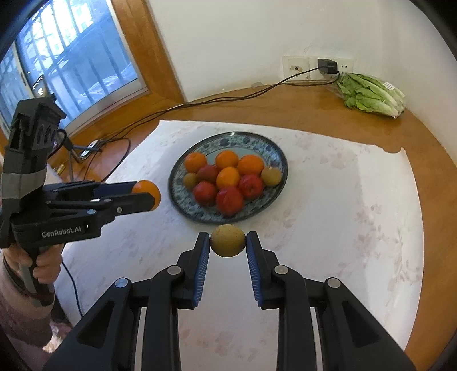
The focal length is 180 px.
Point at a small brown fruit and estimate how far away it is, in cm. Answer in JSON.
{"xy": [228, 240], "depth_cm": 11.5}
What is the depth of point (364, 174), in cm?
20.7
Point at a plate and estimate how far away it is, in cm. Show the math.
Position in the image: (278, 154)
Edges: (169, 197), (286, 159)
Apparent size = sqrt((286 - 169)^2 + (197 - 159)^2) = 123 px
True size ≈ 17.3 cm
Depth = focal length * true size / apparent size = 180 * 17.3 / 123 = 25.3 cm
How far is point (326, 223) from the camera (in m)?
0.185
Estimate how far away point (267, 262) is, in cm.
8.6
